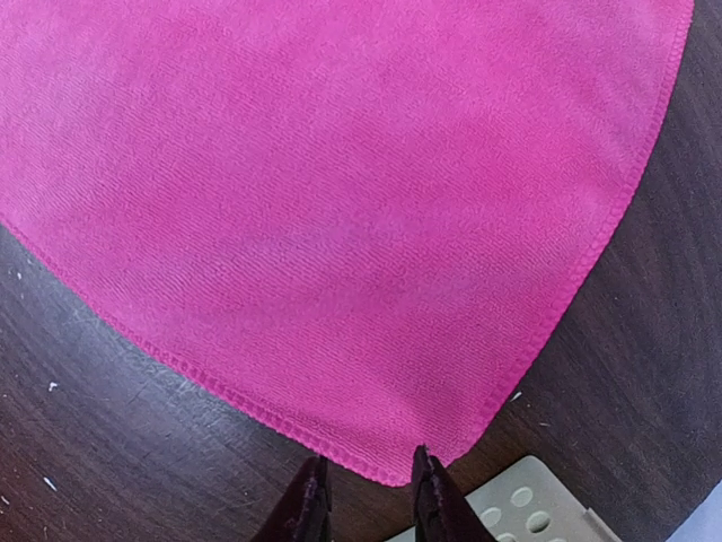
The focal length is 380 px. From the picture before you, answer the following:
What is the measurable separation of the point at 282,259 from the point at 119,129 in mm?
75

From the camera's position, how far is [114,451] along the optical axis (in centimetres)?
13.0

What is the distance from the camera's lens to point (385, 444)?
0.13m

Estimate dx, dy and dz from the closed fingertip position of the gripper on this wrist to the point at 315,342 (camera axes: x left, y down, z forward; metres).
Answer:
(0.018, -0.030, 0.031)

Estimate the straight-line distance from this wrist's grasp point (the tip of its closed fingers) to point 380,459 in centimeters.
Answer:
3.5

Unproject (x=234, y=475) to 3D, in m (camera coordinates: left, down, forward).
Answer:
(0.055, 0.085, 0.136)

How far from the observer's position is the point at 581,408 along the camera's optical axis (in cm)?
14.6

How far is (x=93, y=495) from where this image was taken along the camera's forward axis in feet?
0.44

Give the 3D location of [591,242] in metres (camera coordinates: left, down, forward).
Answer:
(-0.084, -0.010, 0.125)

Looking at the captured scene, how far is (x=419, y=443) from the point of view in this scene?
0.13m

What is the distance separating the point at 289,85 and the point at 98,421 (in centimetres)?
15.4

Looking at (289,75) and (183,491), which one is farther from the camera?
(183,491)

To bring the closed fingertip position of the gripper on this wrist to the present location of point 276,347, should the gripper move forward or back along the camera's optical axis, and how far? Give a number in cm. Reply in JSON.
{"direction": "forward", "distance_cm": 2.9}

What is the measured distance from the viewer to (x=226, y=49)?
0.351ft

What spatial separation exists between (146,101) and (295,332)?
94mm

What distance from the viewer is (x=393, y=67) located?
112 millimetres

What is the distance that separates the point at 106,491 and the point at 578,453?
0.753 ft

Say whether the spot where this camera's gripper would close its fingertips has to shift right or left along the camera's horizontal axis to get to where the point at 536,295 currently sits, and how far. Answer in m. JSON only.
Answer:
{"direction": "right", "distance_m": 0.059}

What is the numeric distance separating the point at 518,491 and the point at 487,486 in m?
0.02

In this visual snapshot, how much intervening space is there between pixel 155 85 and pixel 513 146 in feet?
0.41

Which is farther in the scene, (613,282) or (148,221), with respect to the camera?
(613,282)

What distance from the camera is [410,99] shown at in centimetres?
11.4

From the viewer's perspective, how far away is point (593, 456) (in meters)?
0.15

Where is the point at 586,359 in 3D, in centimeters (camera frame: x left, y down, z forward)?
(-9.3, 3.8, 14.1)
